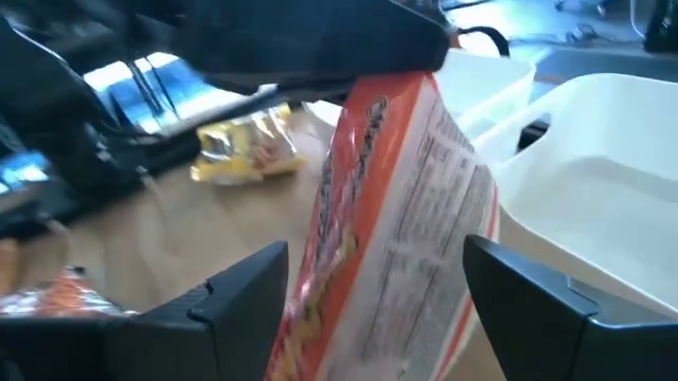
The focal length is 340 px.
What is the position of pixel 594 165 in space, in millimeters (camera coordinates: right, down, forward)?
(193, -19, 263)

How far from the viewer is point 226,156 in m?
0.370

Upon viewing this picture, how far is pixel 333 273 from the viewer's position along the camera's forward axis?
0.104m

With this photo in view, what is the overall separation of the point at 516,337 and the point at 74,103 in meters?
0.452

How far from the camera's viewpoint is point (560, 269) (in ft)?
0.556

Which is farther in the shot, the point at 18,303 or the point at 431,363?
the point at 18,303

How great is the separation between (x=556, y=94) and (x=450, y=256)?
7.24 inches

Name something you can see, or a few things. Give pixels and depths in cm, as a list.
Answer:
- packet (403, 212): 10.5 cm

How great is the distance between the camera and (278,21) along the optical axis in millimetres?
110

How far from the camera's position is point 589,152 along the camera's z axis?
263 millimetres

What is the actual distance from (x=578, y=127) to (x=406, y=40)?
0.713 ft

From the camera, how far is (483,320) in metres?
0.092

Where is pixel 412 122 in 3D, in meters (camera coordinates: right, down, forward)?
(0.020, -0.020, 0.100)

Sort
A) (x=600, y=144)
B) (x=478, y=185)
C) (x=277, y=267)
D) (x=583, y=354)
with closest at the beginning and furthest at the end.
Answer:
(x=583, y=354)
(x=277, y=267)
(x=478, y=185)
(x=600, y=144)

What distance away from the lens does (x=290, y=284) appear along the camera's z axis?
0.260 meters

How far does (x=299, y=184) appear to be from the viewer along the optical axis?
358 mm

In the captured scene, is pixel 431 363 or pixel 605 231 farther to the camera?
pixel 605 231

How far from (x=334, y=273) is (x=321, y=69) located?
0.208 ft
